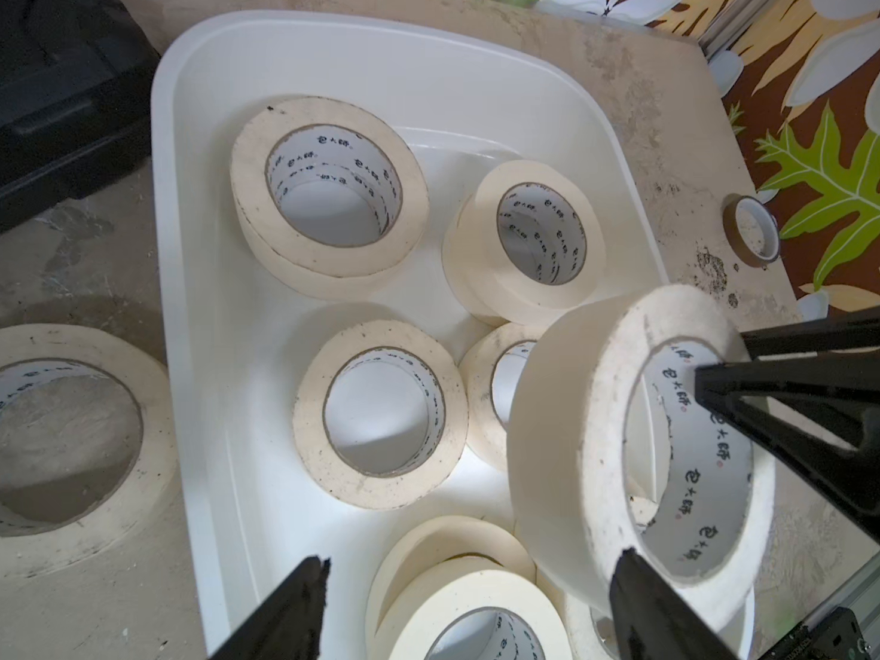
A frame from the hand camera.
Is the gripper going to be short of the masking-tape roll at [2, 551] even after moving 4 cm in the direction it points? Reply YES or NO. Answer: YES
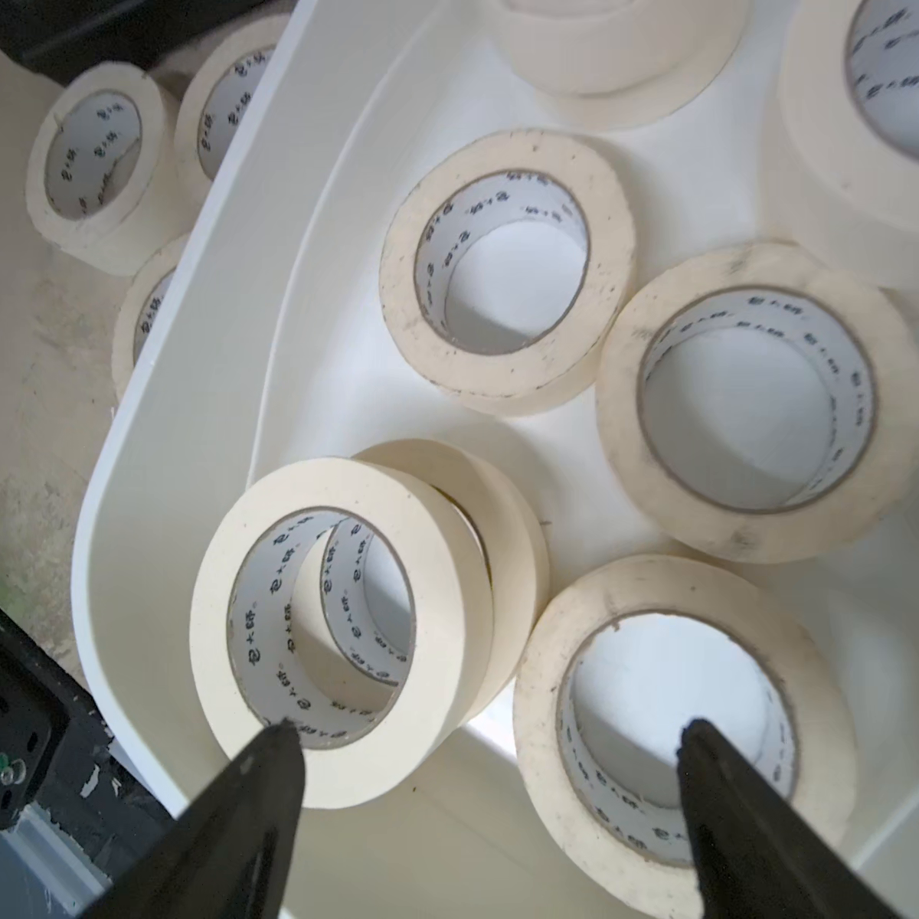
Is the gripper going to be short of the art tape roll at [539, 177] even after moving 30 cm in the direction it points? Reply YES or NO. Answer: NO
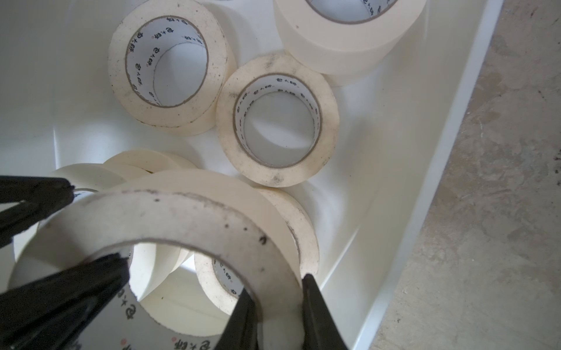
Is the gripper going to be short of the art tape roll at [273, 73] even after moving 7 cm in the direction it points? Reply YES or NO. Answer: YES
